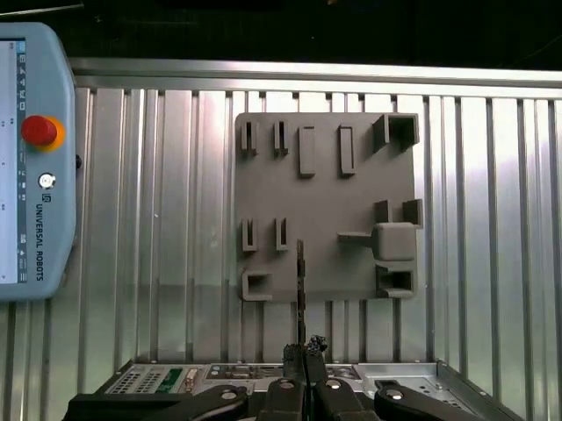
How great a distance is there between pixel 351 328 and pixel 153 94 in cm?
35.7

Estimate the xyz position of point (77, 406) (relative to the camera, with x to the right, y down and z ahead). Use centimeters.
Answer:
(-14.8, 14.1, 25.2)

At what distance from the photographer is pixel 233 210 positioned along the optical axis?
0.400 meters

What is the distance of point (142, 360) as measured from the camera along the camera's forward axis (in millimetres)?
387

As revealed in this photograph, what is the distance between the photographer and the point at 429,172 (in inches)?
16.31

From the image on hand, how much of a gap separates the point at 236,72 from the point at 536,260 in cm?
42.2

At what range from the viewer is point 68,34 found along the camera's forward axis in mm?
1163

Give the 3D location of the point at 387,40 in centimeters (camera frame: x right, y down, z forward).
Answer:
(38.7, -62.7, 123.8)

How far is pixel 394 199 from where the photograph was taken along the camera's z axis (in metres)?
0.402

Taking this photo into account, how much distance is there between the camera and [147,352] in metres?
0.388

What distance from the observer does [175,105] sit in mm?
405

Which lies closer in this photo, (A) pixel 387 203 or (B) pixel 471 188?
(A) pixel 387 203

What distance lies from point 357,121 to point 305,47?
37.11 inches

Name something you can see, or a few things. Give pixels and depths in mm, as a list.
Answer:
- pale blue teach pendant (35, 167): 358 mm

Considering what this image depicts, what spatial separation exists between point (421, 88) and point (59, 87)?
0.408 meters

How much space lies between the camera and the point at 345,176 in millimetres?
402

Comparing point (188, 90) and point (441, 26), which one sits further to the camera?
point (441, 26)

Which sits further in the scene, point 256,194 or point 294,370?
point 256,194
